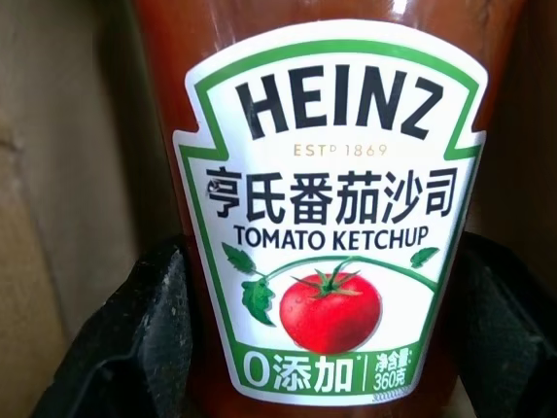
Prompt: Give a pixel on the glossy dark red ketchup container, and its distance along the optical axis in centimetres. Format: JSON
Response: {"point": [328, 214], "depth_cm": 6}

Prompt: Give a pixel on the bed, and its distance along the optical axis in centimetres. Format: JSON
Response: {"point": null, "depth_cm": null}

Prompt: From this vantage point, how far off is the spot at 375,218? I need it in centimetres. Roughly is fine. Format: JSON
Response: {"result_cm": 6}

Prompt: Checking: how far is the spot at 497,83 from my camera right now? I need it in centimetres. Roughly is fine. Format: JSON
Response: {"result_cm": 6}

